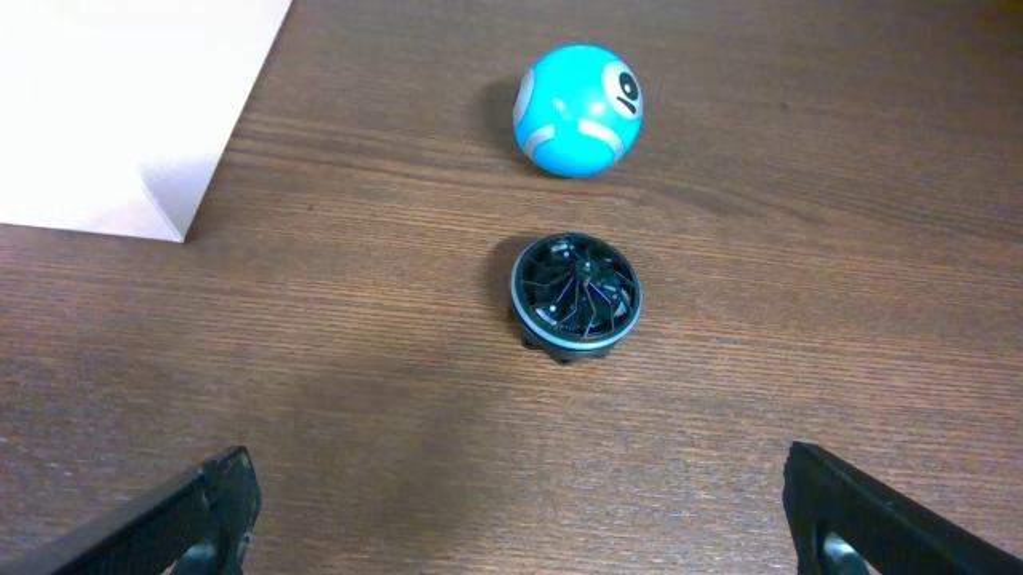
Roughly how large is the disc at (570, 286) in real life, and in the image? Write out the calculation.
Real size ≈ 5.3 cm
Opposite edges: (543, 239), (608, 349)
Size in pixels = √((608 − 543)² + (349 − 239)²) = 128 px
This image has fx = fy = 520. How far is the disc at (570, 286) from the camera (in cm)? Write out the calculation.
Depth = focal length × real size ÷ size in pixels = 520 × 5.3 ÷ 128 = 21.5 cm
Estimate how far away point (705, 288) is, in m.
0.243
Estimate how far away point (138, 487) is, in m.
0.175
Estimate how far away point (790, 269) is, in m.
0.255
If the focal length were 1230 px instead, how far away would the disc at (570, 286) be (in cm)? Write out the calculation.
Depth = focal length × real size ÷ size in pixels = 1230 × 5.3 ÷ 128 = 50.9 cm
